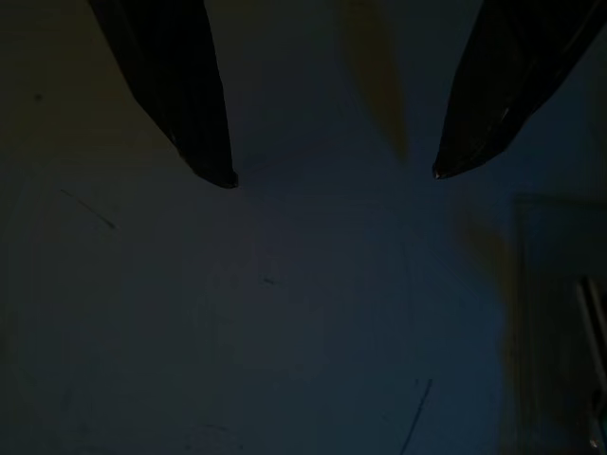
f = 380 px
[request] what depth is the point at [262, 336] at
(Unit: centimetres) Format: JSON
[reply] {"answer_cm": 10.5}
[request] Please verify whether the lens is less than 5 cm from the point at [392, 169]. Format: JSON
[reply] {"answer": false}
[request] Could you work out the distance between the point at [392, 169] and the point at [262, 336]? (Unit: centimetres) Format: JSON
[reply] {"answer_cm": 6.1}
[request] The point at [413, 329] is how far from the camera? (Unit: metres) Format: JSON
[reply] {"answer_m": 0.109}
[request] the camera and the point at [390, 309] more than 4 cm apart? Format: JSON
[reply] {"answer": true}
